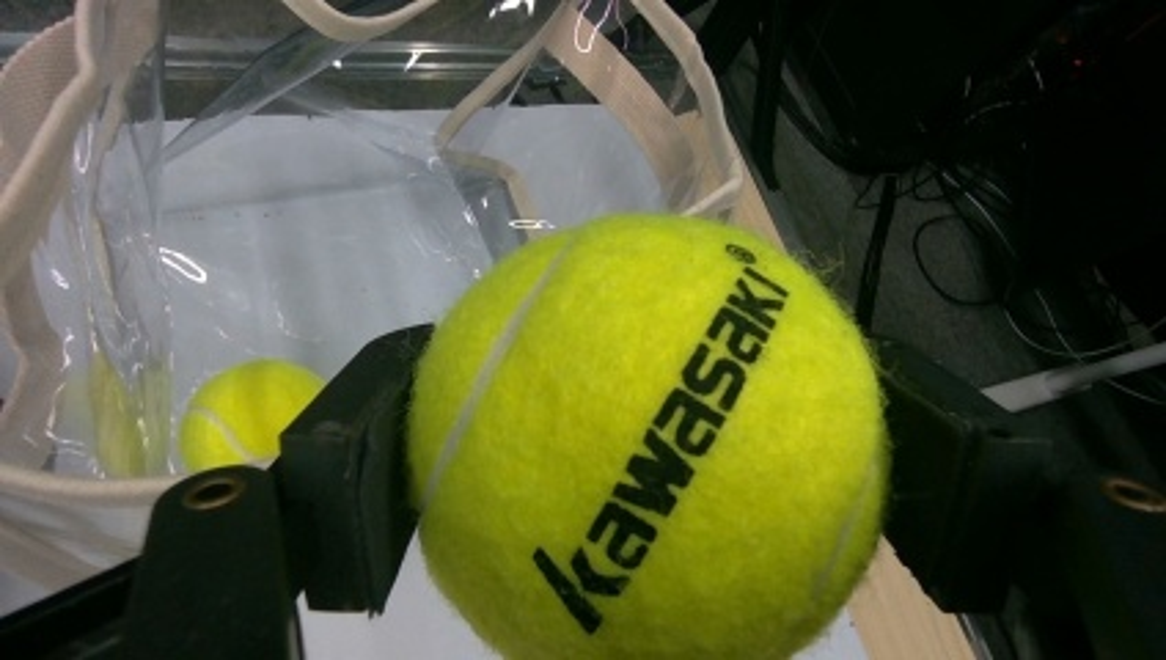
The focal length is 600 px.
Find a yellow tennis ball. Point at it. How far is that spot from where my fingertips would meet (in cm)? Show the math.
Where the fingertips would meet: pixel (629, 364), depth: about 11.2 cm
Yellow tennis ball: pixel (650, 457), depth: about 6.4 cm
Ahead = object depth - fingertip depth = 6.4 - 11.2 = -4.8 cm
Right of the fingertips: about -0.2 cm
Down from the fingertips: about 0.7 cm
Total distance = sqrt(ahead^2 + right^2 + down^2) = sqrt((-4.8)^2 + (-0.2)^2 + 0.7^2) = 4.9 cm
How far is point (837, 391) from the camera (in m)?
0.068
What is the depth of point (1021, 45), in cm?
138.5
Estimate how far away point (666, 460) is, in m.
0.064
